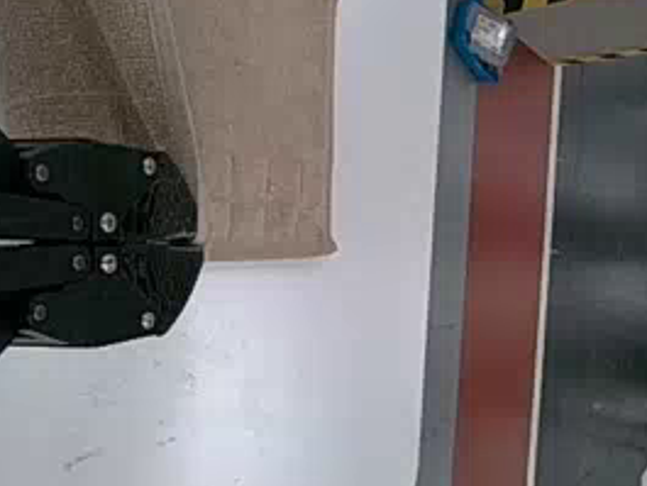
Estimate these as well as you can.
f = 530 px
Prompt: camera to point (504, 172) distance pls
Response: Maybe 239.0 cm.

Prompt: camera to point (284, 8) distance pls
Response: Maybe 36.2 cm.

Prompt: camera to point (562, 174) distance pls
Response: Maybe 294.3 cm.

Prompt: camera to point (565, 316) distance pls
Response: Maybe 308.8 cm.

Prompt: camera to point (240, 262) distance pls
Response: Maybe 36.1 cm.

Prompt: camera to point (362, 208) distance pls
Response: Maybe 44.5 cm.

